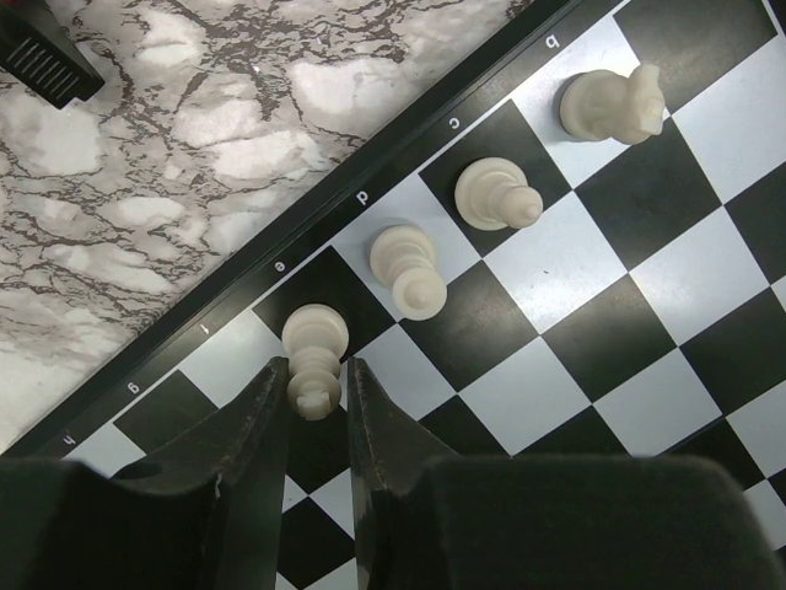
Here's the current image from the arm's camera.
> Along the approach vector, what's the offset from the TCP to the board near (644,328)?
1.7 centimetres
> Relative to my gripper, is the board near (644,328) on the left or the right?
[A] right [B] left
[A]
